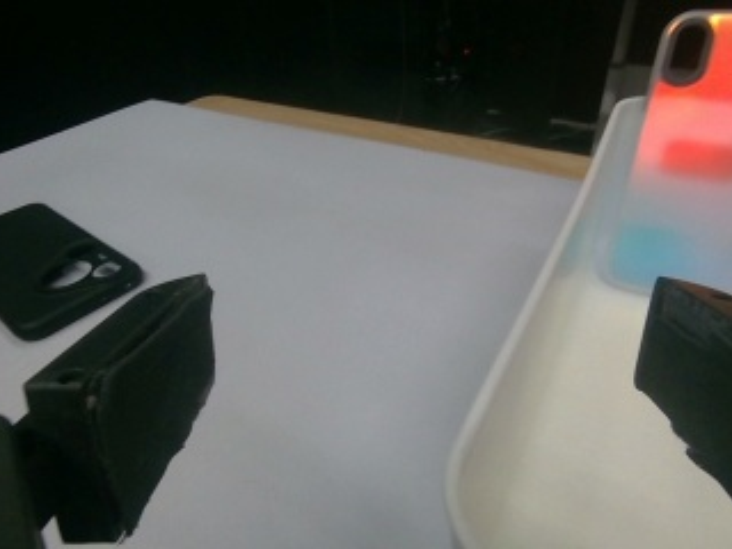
<question>The long white tray at (531, 458) vs the translucent phone case at (730, 149), which is nearer the lens?</question>
<answer>The long white tray</answer>
<question>what is distance of the surface at (717, 387) to the camera</question>
<answer>Around 7.4 cm</answer>
<question>Farther one, the surface at (591, 422) or the surface at (58, 110)?</question>
<answer>The surface at (58, 110)</answer>
